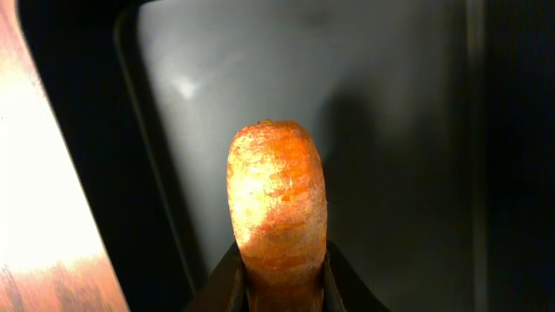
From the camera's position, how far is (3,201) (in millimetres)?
156

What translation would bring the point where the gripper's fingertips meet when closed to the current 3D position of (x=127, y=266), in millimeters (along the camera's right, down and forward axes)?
(-65, 14, 27)

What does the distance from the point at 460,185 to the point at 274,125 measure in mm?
122

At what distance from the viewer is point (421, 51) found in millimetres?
134

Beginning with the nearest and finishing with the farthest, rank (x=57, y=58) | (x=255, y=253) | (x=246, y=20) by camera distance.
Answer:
(x=255, y=253) < (x=57, y=58) < (x=246, y=20)

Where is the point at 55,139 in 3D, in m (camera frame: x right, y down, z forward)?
(-0.118, -0.009, 0.147)

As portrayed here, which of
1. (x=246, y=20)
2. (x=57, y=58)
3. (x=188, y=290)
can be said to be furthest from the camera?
(x=188, y=290)

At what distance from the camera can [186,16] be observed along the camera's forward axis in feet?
0.430

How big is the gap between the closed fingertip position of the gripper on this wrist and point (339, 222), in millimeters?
69

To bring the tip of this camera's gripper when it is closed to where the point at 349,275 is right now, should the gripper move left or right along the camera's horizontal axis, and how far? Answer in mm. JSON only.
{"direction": "right", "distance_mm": 19}

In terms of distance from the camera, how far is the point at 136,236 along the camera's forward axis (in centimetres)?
13.0

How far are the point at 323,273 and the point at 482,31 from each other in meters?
0.134

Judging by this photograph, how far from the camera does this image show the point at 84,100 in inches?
4.54

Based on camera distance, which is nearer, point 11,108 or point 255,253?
point 255,253

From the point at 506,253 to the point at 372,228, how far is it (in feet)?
0.227

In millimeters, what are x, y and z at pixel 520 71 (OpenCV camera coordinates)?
(103, -36, 119)

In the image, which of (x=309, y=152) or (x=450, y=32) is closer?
(x=309, y=152)

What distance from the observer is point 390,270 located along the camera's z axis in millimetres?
163

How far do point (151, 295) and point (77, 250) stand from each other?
6.7cm

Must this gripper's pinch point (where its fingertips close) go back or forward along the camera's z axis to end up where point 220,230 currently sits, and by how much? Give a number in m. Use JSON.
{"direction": "forward", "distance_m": 0.062}

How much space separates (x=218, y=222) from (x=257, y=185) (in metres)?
0.092

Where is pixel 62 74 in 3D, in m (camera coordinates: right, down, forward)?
(-0.084, -0.032, 0.108)

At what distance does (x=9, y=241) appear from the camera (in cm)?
16.3

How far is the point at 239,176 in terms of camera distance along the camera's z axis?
7.6 centimetres

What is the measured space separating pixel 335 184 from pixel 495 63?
0.093 m

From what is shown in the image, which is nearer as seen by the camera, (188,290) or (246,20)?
(246,20)

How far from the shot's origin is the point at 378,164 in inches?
5.79
